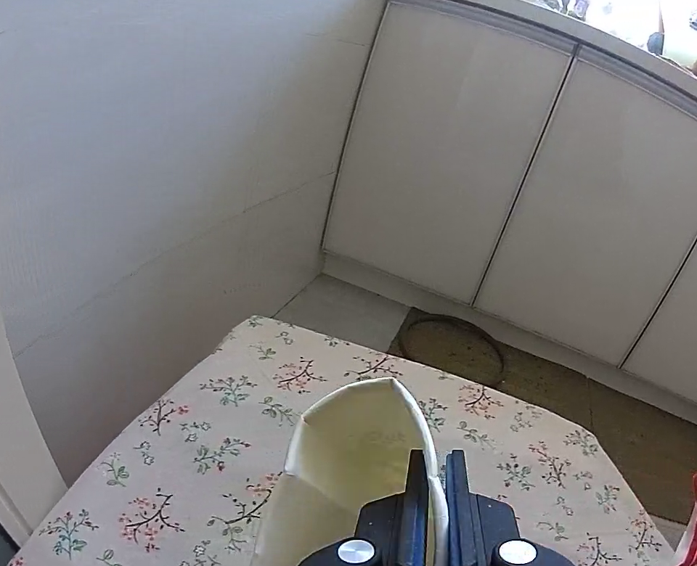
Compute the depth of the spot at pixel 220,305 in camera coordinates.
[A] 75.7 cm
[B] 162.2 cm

A

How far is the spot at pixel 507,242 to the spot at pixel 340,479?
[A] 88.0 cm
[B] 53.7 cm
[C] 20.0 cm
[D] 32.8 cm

A

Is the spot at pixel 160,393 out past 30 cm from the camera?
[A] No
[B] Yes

B

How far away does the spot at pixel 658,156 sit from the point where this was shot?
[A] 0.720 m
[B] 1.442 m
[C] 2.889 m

A

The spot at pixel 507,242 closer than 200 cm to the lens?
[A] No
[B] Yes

B

